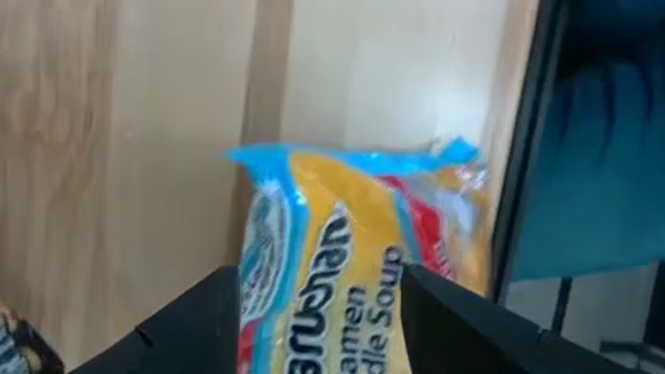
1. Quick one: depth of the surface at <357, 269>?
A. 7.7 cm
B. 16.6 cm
B.
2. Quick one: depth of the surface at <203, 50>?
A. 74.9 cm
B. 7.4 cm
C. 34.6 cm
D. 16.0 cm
D.
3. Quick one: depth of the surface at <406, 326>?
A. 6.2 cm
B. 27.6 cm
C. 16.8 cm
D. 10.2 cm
D.
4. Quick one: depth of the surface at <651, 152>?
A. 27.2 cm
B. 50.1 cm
B.
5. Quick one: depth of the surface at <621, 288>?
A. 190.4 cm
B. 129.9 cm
A.
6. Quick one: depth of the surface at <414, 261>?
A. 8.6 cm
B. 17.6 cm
B.
